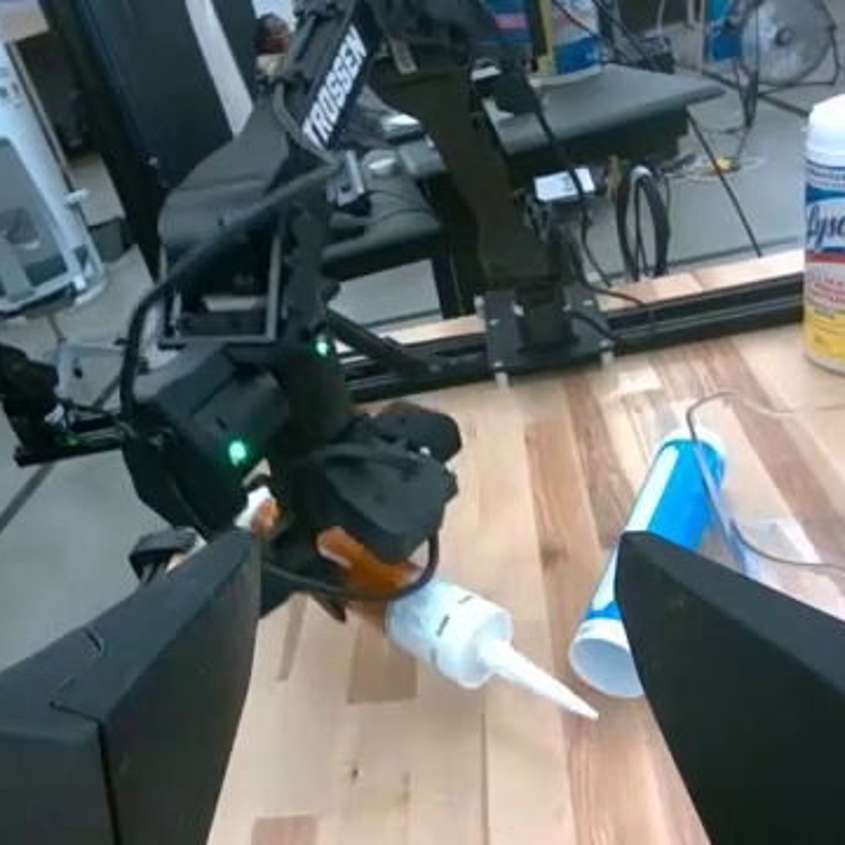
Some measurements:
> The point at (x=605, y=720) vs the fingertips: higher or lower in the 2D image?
Lower.
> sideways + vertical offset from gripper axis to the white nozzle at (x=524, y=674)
Right by 7.4 centimeters, down by 21.7 centimeters.
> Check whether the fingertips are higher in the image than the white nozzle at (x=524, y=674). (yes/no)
Yes.
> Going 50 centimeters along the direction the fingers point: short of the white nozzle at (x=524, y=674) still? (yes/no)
No.
